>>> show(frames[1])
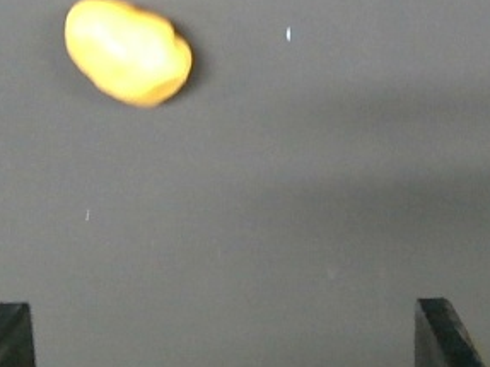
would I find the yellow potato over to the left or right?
Left.

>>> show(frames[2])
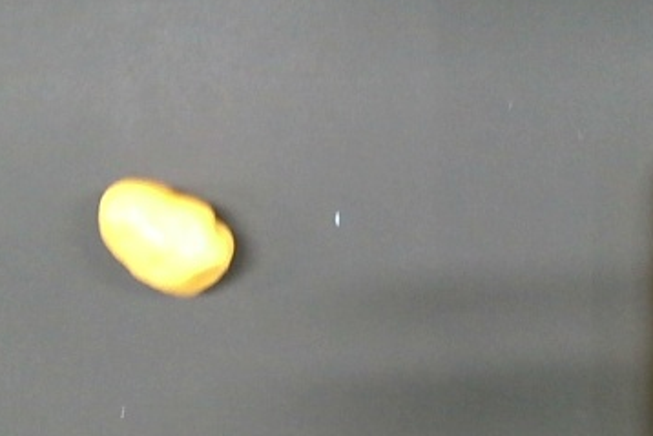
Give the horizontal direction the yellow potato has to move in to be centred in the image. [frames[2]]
Right.

